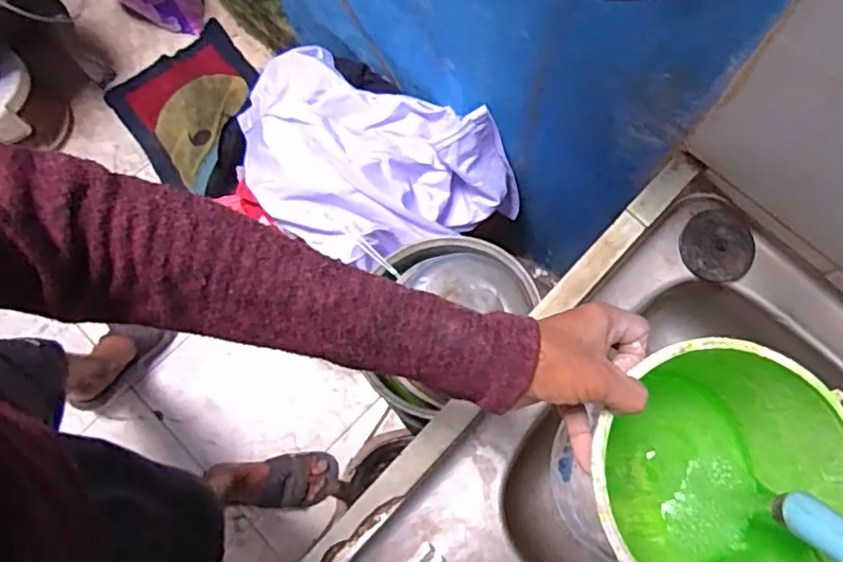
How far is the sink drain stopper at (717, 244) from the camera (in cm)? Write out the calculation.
Endpoints: (717, 205), (717, 283)
Actual span ~ 8.4 cm
Span in pixels = 283 - 205 = 78 px
Focal length ~ 620 px
Depth = focal length * actual span / span in pixels = 620 * 8.4 / 78 = 66.8 cm
